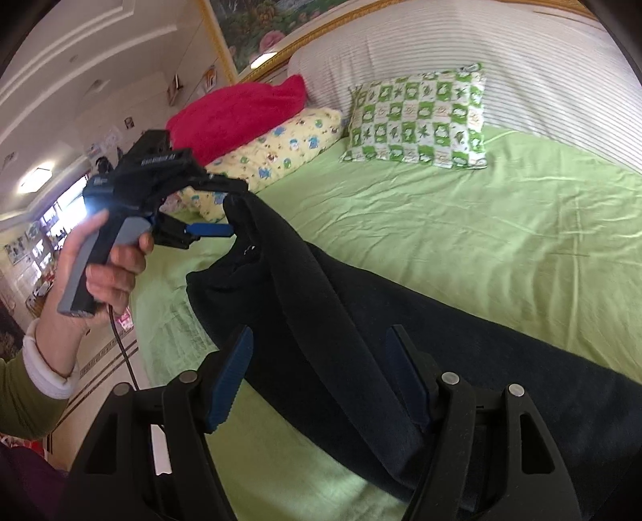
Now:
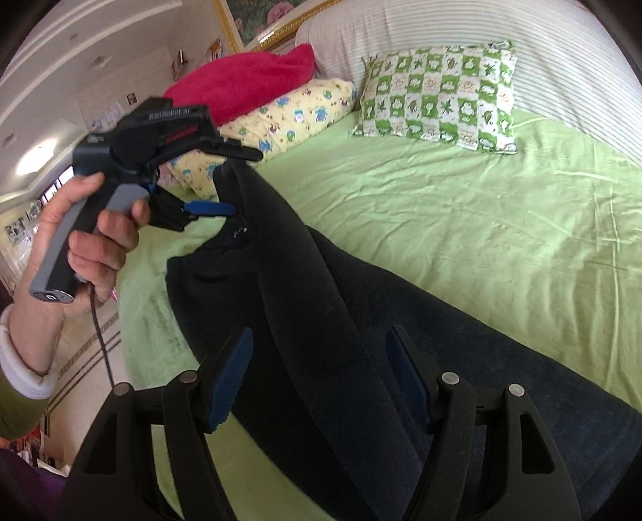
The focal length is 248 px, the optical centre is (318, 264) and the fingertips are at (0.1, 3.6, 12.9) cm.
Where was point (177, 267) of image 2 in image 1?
[195, 280]
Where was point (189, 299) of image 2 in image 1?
[209, 306]
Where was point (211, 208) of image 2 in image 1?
[211, 229]
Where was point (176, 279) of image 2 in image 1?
[196, 291]
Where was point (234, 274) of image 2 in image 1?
[246, 285]
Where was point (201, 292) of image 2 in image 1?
[220, 299]
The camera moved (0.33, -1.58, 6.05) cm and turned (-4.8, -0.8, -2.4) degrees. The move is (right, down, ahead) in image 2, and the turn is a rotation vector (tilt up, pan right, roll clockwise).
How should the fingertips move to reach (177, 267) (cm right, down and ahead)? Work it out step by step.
In image 1: (195, 280)
Lens distortion: too large to triangulate
Depth ~ 27.8 cm
Right of the camera ~ -17.9 cm
Down from the camera ~ 0.4 cm
Offset = (right, down, depth) - fingertips = (-17.9, 0.4, 27.8) - (0.1, 3.6, 12.9) = (-18.0, -3.2, 14.9) cm
Between the fingers? no
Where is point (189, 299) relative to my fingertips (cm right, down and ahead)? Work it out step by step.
In image 1: (209, 306)
Lens distortion: too large to triangulate
Depth ~ 24.0 cm
Right of the camera ~ -14.0 cm
Down from the camera ~ 3.8 cm
Offset = (right, down, depth) - fingertips = (-14.0, 3.8, 24.0) - (0.1, 3.6, 12.9) = (-14.1, 0.2, 11.1) cm
Between the fingers? no
